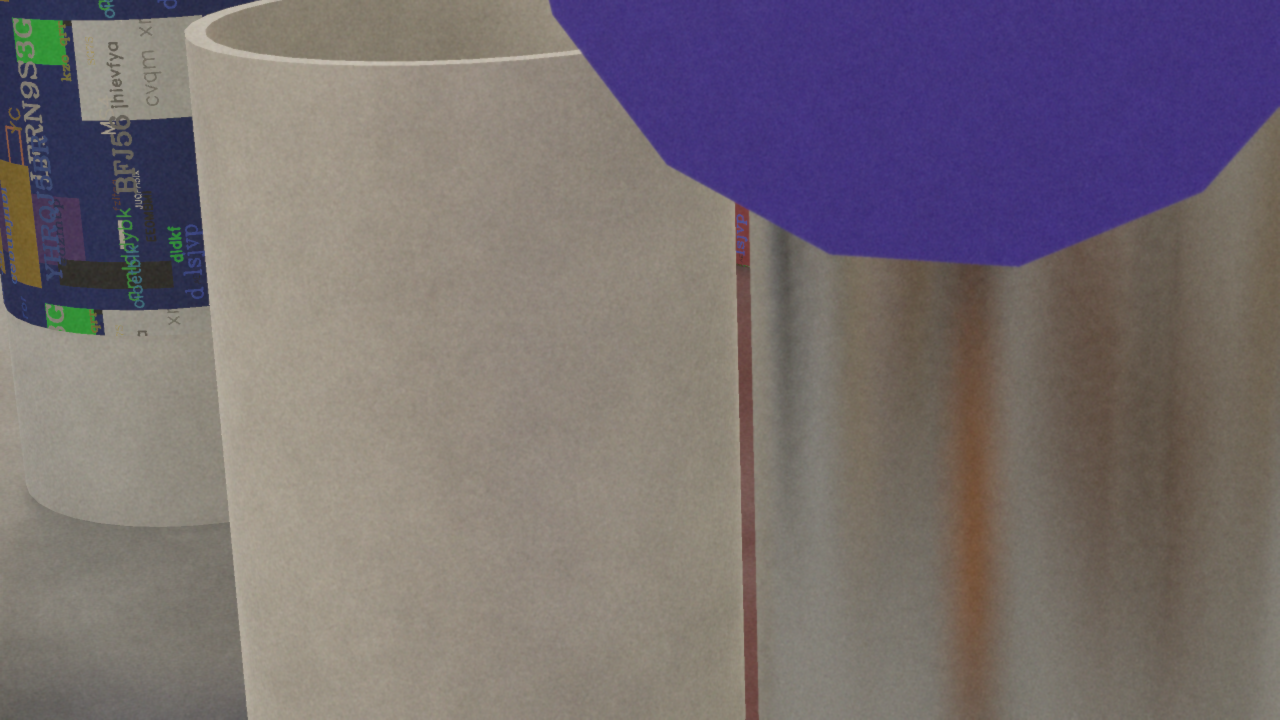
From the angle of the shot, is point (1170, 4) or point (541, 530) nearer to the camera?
point (1170, 4)

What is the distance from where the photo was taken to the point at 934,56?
0.541 ft

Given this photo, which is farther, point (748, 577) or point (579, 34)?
point (748, 577)

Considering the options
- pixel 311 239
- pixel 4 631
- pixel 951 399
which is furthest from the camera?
pixel 4 631

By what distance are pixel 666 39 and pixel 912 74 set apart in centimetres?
1.9

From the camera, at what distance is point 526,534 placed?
0.324 meters

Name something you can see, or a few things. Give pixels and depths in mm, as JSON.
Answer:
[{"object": "mug", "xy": [464, 372], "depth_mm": 316}]

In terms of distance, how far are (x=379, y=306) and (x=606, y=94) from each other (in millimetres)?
42

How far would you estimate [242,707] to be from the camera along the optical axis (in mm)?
383

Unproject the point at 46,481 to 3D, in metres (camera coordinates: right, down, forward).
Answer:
(-0.122, 0.025, 0.473)

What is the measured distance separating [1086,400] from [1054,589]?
0.053 feet

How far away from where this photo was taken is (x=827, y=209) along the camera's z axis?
17.2 cm

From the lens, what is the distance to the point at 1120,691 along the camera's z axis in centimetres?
18.9

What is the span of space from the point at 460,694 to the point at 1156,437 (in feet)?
0.550

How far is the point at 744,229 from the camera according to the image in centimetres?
63.3

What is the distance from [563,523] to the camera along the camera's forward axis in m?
0.326

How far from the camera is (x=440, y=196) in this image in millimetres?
309

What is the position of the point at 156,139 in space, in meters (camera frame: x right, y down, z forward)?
(-0.092, -0.042, 0.440)
